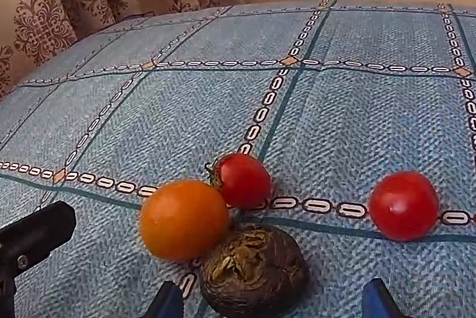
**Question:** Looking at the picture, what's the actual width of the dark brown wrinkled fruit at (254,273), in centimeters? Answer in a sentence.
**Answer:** The width across the dark brown wrinkled fruit at (254,273) works out to 4.0 cm.

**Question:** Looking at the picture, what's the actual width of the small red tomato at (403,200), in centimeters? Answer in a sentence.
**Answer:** The width across the small red tomato at (403,200) works out to 2.8 cm.

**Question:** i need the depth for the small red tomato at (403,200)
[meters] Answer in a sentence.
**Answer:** From where the picture was taken, the small red tomato at (403,200) is about 0.133 m away.

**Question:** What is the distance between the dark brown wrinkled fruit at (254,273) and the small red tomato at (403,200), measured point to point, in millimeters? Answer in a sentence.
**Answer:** A string stretched from the dark brown wrinkled fruit at (254,273) to the small red tomato at (403,200) would measure 63 mm.

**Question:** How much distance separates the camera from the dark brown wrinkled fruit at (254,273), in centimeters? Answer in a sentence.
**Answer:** The dark brown wrinkled fruit at (254,273) lies at roughly 12.5 cm from the camera.

